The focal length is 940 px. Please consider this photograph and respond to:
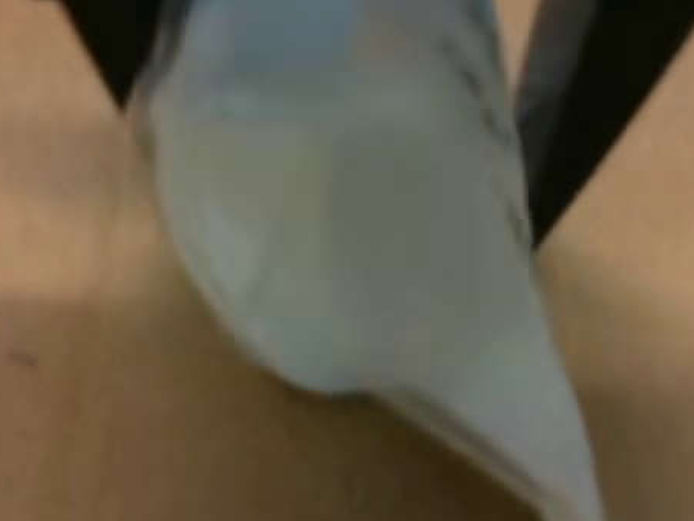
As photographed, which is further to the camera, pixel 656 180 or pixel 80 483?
pixel 656 180

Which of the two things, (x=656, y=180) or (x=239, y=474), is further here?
(x=656, y=180)

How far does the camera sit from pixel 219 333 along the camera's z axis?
115mm

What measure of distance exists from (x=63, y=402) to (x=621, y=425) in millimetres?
64

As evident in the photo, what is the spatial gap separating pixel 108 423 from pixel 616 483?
5.7 cm

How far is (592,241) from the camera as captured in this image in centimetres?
12.7

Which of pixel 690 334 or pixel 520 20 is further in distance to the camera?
pixel 520 20

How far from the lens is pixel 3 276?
4.55 inches

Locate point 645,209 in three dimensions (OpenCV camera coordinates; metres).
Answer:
(0.041, -0.007, 0.132)

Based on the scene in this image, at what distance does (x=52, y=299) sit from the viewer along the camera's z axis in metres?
0.115

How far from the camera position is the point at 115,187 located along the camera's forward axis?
125 mm

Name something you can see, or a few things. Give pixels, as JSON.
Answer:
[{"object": "cotton packet", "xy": [348, 181]}]

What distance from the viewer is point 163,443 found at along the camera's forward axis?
0.106 m

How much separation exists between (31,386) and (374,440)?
0.039 metres

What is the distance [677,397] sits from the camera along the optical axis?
11.5cm

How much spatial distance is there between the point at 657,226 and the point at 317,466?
59mm

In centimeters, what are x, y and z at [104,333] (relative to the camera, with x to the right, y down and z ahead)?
(-2.9, 0.9, 11.3)

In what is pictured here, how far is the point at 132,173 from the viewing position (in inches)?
5.01
